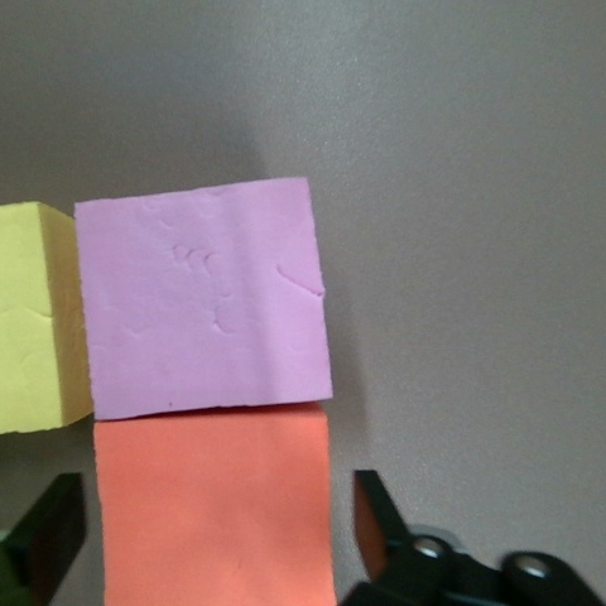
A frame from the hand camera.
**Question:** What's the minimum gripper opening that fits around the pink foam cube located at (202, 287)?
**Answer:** approximately 6.3 centimetres

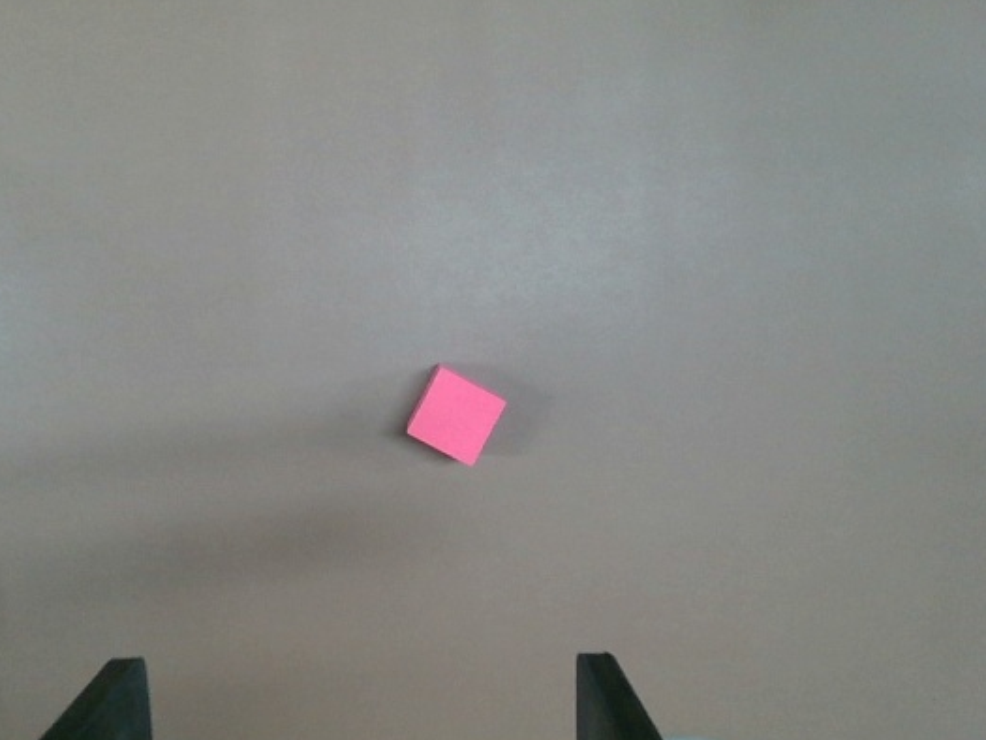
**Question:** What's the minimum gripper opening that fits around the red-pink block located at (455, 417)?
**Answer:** approximately 6.0 centimetres

